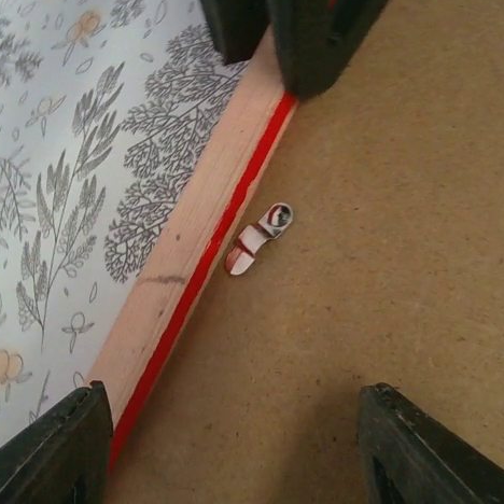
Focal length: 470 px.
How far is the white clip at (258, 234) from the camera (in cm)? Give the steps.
Actual size ≈ 2.3 cm
Endpoints: (226, 267), (288, 206)
Apparent size = √((288 − 226)² + (267 − 206)²) = 87 px
Depth = focal length × actual size ÷ apparent size = 470 × 2.3 ÷ 87 = 12.4 cm
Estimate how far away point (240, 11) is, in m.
0.131
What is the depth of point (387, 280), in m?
0.107
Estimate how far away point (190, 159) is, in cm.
15.6
